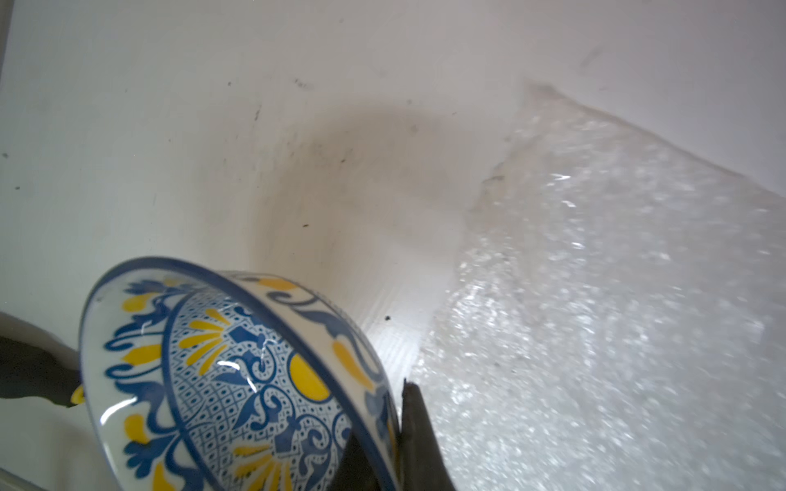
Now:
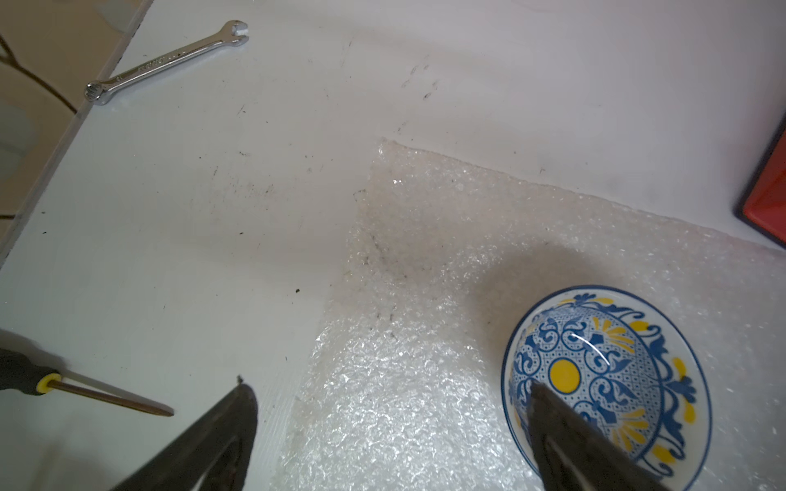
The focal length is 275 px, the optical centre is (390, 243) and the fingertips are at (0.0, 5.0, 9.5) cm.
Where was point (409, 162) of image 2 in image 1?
[587, 143]
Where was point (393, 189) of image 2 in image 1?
[549, 187]
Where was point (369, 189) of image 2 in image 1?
[508, 179]
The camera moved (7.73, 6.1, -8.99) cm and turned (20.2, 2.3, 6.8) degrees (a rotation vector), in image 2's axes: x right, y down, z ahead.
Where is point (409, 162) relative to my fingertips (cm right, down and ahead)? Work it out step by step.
Same point in image 1: (587, 143)
Lens distortion: small
Corrected for the turn = (587, 143) rotated by (-20.2, -2.3, -6.8) degrees = (551, 226)
Parallax in x = 551 − 409 = 142 px
Pixels from centre = 551 − 390 = 161 px
Depth = (focal length × move right − pixels from centre × move ahead) / parallax = (275 × 7.73 − 161 × (-8.99)) / 142 = (2125.75 − (-1447.39)) / 142 = 3573.14 / 142 = 25.2 cm
Right of the camera ≈ 1.7 cm
Down from the camera ≈ -7.0 cm
Offset = (right, down, depth) − fingertips = (1.7, -7.0, 25.2) − (0.0, 5.0, 9.5) = (1.7, -12.0, 15.7) cm
Between the fingers? no
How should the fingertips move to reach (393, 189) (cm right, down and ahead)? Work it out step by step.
Same point in image 1: (549, 187)
Lens distortion: small
Corrected for the turn = (549, 187) rotated by (-20.2, -2.3, -6.8) degrees = (530, 268)
Parallax in x = 530 − 393 = 137 px
Pixels from centre = 530 − 390 = 140 px
Depth = (focal length × move right − pixels from centre × move ahead) / parallax = (275 × 7.73 − 140 × (-8.99)) / 137 = (2125.75 − (-1258.6)) / 137 = 3384.35 / 137 = 24.7 cm
Right of the camera ≈ 0.3 cm
Down from the camera ≈ -4.6 cm
Offset = (right, down, depth) − fingertips = (0.3, -4.6, 24.7) − (0.0, 5.0, 9.5) = (0.3, -9.6, 15.2) cm
Between the fingers? no
